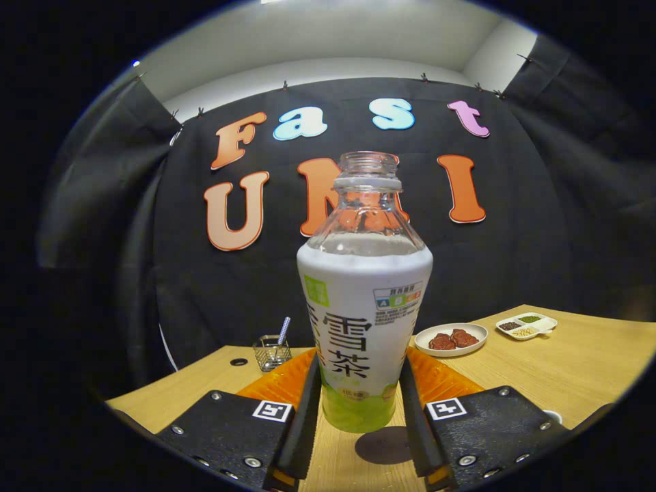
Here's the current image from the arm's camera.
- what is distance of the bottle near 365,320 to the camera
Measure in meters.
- 0.079m
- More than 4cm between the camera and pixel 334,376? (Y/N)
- Y
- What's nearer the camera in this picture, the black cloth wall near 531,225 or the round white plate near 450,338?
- The round white plate
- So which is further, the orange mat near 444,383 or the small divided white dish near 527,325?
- The small divided white dish
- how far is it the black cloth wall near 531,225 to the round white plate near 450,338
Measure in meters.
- 0.643m
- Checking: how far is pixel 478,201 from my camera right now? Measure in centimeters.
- 64.0cm
